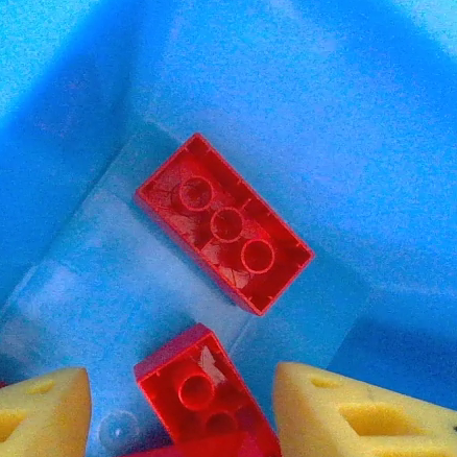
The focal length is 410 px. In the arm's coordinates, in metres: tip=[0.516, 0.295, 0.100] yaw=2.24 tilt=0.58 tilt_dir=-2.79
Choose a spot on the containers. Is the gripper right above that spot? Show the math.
Containers: pixel (365, 105)
Spot straight below the gripper: (147, 339)
Offset right in the image ≈ 0.037 m
Offset up in the image ≈ 0.060 m
Image right, in the arm's axes = (cos(yaw), sin(yaw)) = (cos(2.24), sin(2.24)) = (-0.620, 0.784)
Image up, in the arm's axes = (-sin(yaw), cos(yaw)) = (-0.784, -0.620)
Move = offset right · image right + offset up · image up = 0.037 · (-0.620, 0.784) + 0.060 · (-0.784, -0.620) = (-0.070, -0.008) m
Target = tip + move = (0.516, 0.295) + (-0.070, -0.008) = (0.446, 0.287) m
Distance to move = √((-0.070)² + (-0.008)²) = 0.070 m
Lined up (within 0.02 m)? 0.070 ≥ 0.02, so no
